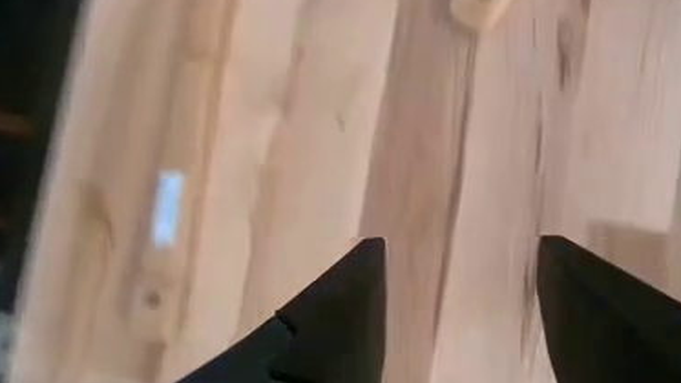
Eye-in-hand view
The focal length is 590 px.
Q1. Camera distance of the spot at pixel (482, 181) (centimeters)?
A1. 25.6 centimeters

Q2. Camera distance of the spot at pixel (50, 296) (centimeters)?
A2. 33.8 centimeters

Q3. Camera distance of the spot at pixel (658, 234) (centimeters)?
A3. 22.7 centimeters

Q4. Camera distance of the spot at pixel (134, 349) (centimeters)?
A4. 31.6 centimeters

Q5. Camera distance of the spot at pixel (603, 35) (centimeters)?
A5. 24.0 centimeters

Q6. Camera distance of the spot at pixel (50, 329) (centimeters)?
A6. 33.6 centimeters

